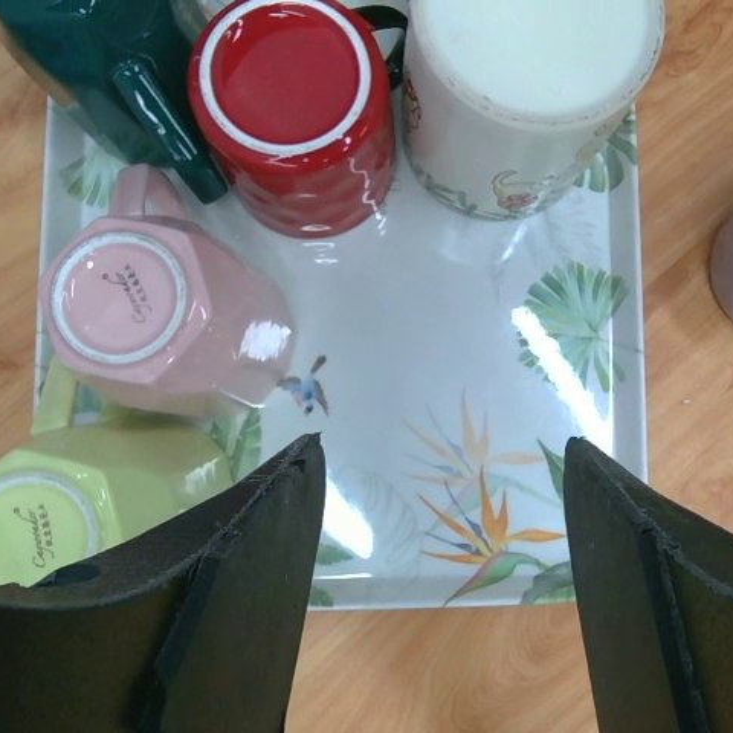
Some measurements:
Viewed from the camera, which direction does the red mug @ (x=290, y=75) move if it trades places with the pink mug @ (x=168, y=324): left or right?
[A] left
[B] right
Answer: [A] left
Scanning the image like a line of Arabic text, which would you come to first, the green mug @ (x=106, y=477) or the red mug @ (x=290, y=75)?
[A] the red mug
[B] the green mug
Answer: [A] the red mug
To blur out the green mug @ (x=106, y=477) for privacy, which half of the image should I blur, left or right?
[A] left
[B] right
Answer: [A] left
Reading the camera's view from left to right, is the gripper reached before the pink mug @ (x=168, y=324)?
[A] no
[B] yes
Answer: [A] no
Scanning this photo from top to bottom, which do you reach first, the red mug @ (x=290, y=75) or the green mug @ (x=106, y=477)?
[A] the red mug
[B] the green mug
Answer: [A] the red mug
